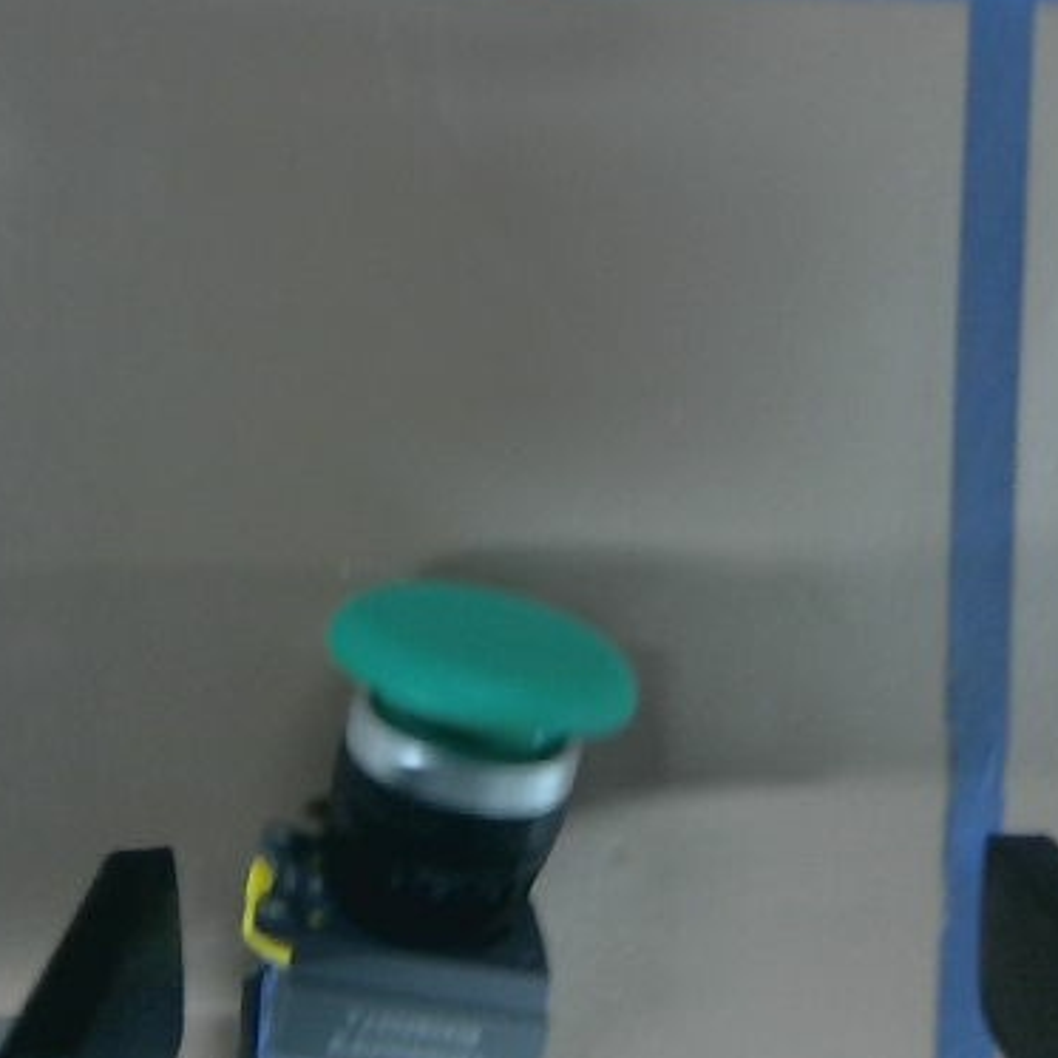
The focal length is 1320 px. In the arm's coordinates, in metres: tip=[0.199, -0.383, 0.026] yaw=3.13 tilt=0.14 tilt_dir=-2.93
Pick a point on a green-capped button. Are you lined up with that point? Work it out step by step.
Green-capped button: at (489, 667)
Where the gripper would land: (547, 829)
Error right in the image ~ -0.006 m
Error up in the image ~ 0.021 m
Image right, in the arm's axes = (cos(yaw), sin(yaw)) = (cos(3.13), sin(3.13)) = (-1.000, 0.012)
Image up, in the arm's axes = (-sin(yaw), cos(yaw)) = (-0.012, -1.000)
Move = error right * image right + error up * image up = -0.006 * (-1.000, 0.012) + 0.021 * (-0.012, -1.000) = (0.006, -0.021) m
New position = tip + move = (0.199, -0.383) + (0.006, -0.021) = (0.205, -0.404) m
Length of the move = sqrt(0.006**2 + (-0.021)**2) = 0.022 m
Lined up (within 0.02 m)? 0.022 >= 0.02, so no
